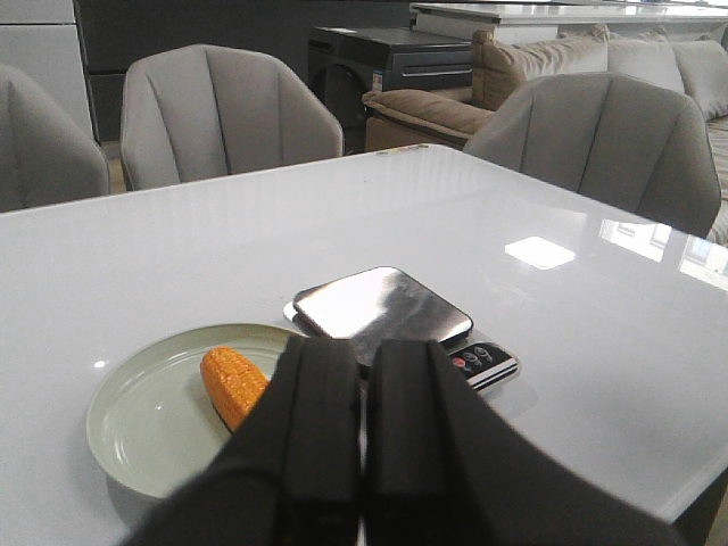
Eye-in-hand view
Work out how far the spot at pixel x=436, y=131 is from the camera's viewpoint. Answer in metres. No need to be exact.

1.84 metres.

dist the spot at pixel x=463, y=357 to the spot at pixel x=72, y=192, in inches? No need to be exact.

32 inches.

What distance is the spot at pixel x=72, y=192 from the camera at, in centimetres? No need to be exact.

101 centimetres.

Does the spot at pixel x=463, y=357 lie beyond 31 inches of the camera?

No.

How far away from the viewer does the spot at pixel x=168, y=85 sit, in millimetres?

1163 millimetres.

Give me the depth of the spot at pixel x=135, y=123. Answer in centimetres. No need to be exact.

108 centimetres.

